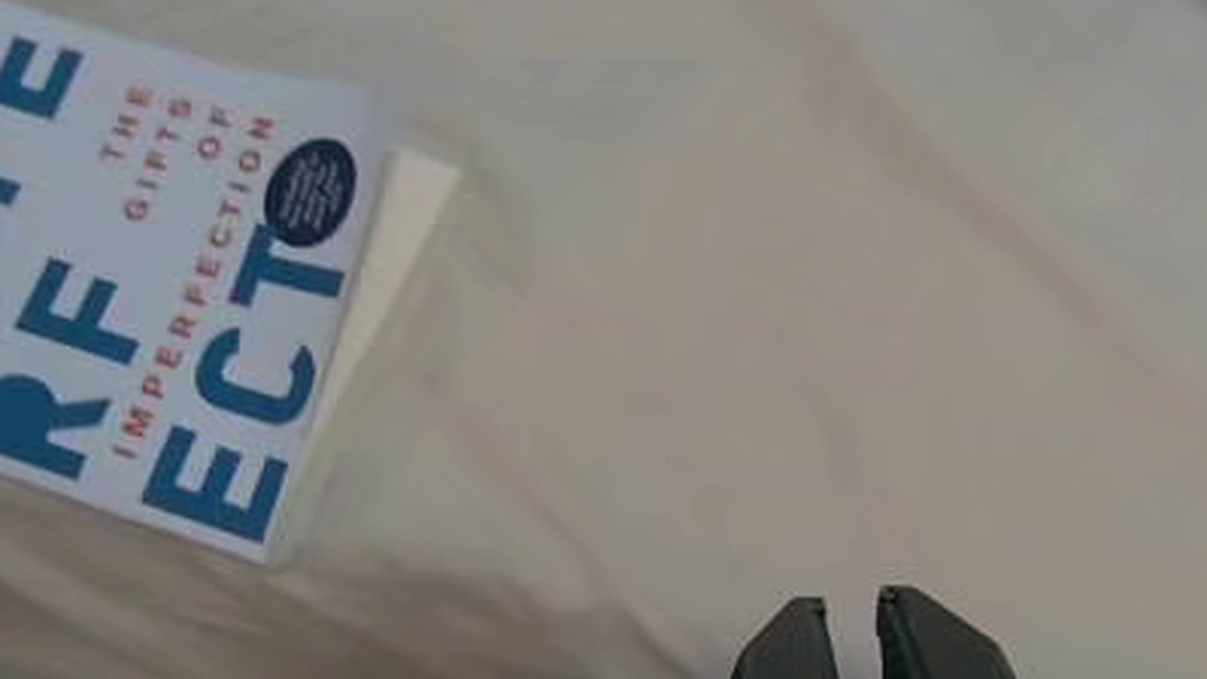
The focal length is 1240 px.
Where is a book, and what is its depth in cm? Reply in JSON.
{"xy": [95, 265], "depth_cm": 36.8}
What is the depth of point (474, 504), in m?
0.36
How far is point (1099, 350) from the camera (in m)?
0.38
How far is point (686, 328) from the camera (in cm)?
38.0
